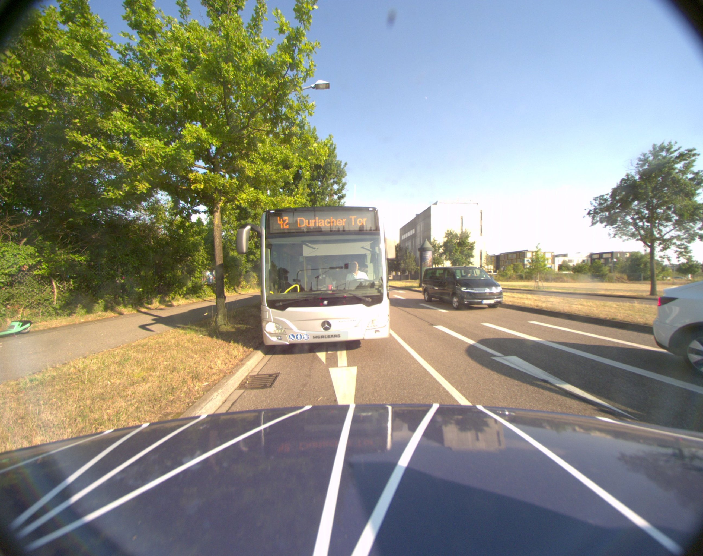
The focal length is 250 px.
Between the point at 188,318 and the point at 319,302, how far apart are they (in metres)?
7.27

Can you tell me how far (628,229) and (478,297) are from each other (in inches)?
762

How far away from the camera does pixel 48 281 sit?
23.1 ft

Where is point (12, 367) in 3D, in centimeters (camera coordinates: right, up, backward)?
(-586, -149, -425)

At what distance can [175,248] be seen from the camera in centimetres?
1147

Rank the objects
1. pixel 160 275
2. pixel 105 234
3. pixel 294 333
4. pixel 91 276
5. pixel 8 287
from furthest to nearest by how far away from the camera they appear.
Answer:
1. pixel 160 275
2. pixel 105 234
3. pixel 91 276
4. pixel 8 287
5. pixel 294 333

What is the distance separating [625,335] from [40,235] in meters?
16.2

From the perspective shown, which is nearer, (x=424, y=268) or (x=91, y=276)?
(x=91, y=276)

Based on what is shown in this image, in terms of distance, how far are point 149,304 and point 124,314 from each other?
1.63 metres

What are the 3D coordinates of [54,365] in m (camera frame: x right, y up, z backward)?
(-5.27, -1.49, -4.36)

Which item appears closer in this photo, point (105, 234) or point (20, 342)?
point (20, 342)

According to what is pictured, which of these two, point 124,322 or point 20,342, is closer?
point 20,342

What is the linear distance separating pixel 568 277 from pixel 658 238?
50.2 metres

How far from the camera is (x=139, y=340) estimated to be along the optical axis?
614 cm

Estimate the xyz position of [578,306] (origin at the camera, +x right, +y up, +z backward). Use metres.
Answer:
(9.62, -1.08, -10.53)

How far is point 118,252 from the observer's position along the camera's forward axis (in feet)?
31.1

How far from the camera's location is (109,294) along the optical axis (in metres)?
8.88

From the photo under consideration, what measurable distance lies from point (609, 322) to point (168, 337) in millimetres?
12046

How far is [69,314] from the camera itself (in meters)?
7.50

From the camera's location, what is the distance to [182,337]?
21.1ft

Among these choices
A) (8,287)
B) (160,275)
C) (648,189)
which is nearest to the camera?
(8,287)

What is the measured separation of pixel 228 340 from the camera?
5956mm

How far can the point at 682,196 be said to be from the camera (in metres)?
16.8
